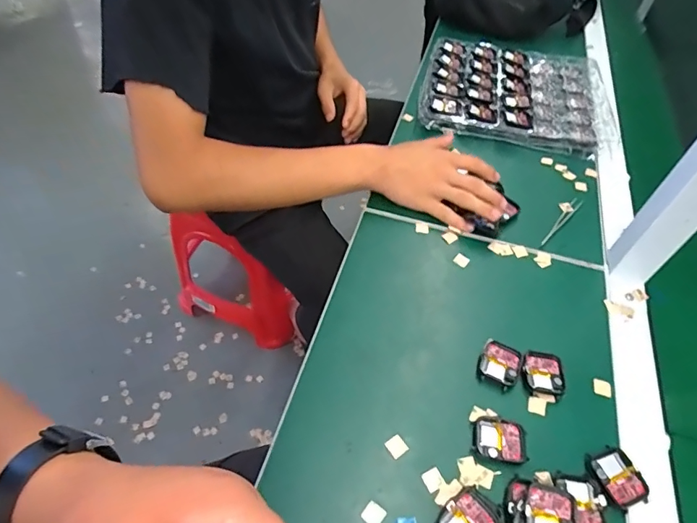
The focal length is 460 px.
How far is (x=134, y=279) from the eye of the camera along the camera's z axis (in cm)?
134.6

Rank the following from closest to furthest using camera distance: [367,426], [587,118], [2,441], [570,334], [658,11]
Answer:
[2,441] → [367,426] → [570,334] → [587,118] → [658,11]

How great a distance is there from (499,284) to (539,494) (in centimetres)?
22.8

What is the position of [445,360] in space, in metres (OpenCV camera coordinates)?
(0.098, 0.100, 0.460)

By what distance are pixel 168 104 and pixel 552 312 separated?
1.578ft

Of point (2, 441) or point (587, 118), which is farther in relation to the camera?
point (587, 118)

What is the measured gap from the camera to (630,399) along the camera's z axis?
44.4cm

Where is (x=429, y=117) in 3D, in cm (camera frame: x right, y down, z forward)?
(12.1, -21.6, 68.6)

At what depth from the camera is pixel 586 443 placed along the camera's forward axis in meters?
0.408

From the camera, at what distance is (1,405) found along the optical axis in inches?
11.89

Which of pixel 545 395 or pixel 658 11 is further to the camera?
pixel 658 11

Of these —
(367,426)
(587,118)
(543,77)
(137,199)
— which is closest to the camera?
(367,426)

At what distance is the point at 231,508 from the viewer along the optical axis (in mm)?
208

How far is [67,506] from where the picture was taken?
0.199 metres

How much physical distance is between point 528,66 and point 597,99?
13.3cm

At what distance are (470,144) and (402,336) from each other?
1.233 ft

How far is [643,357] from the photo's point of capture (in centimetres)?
47.0

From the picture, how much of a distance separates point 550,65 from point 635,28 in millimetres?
1821

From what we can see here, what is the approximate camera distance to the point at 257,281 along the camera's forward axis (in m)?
1.094

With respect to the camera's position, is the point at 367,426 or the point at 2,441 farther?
the point at 367,426

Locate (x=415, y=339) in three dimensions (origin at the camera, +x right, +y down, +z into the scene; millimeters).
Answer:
(69, 80, 471)

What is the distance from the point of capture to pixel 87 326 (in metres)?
1.298

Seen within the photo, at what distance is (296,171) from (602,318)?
14.94 inches
